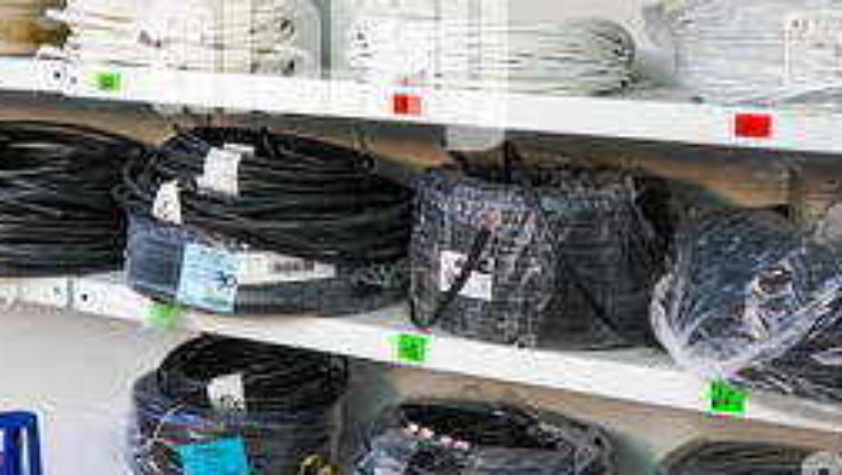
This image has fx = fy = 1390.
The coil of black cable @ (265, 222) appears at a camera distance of 1.55 meters.
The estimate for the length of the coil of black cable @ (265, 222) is 0.33 meters.
